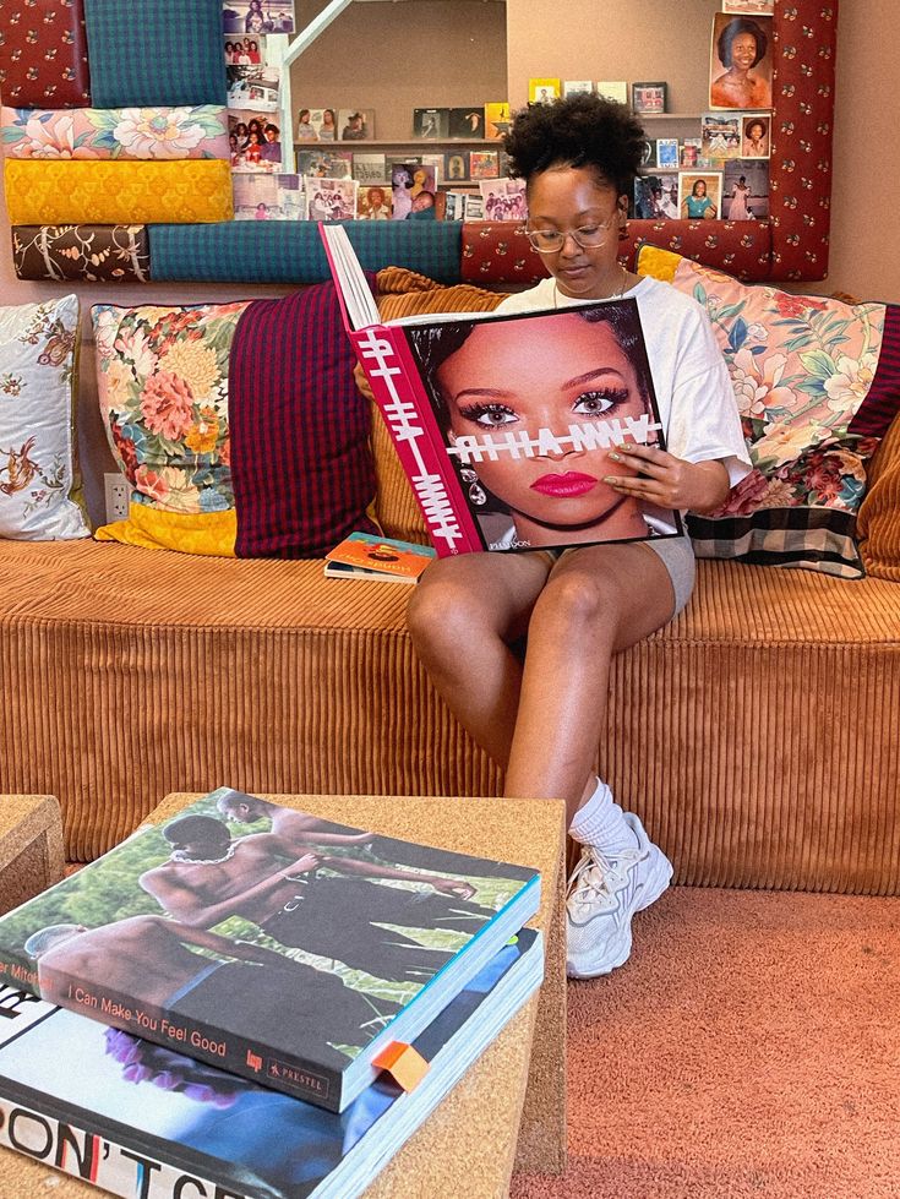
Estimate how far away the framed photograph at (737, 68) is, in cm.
235.9
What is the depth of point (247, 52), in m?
2.504
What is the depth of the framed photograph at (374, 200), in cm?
250.6
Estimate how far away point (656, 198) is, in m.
2.410
